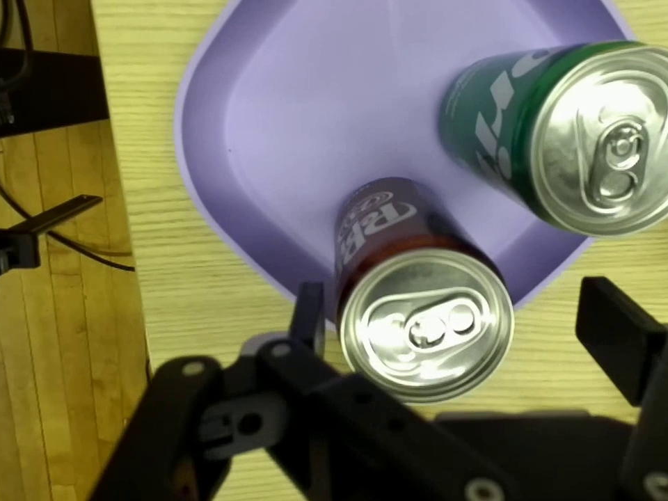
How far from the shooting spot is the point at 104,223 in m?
1.022

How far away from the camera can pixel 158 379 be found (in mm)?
108

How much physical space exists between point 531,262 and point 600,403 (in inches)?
4.22

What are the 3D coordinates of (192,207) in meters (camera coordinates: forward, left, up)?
(0.253, 0.069, 0.021)

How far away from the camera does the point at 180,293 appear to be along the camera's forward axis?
0.268 m

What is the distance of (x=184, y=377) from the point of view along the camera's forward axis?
108 mm

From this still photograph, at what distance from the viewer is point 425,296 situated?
0.148 m

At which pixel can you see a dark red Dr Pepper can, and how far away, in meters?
(426,327), 0.150 meters

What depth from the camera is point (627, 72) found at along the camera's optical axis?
13.2cm

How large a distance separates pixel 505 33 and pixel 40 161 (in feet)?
3.219

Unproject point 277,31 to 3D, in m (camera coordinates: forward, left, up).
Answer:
(0.227, 0.025, 0.097)

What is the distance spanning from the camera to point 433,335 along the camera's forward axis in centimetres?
15.0

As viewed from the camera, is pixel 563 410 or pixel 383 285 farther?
pixel 563 410

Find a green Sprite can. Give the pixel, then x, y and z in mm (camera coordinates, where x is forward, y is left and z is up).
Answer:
[499,118], at (157, -52, 41)

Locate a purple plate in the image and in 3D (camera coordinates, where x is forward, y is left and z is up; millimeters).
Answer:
(207, 160), at (236, 58, 41)

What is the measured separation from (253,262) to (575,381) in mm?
195

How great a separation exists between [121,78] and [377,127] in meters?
0.118

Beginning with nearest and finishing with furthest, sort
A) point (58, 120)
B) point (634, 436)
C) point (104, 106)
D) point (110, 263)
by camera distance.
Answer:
point (634, 436) < point (58, 120) < point (104, 106) < point (110, 263)

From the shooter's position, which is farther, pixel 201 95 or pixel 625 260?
pixel 625 260

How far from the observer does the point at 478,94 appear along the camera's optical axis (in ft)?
0.601
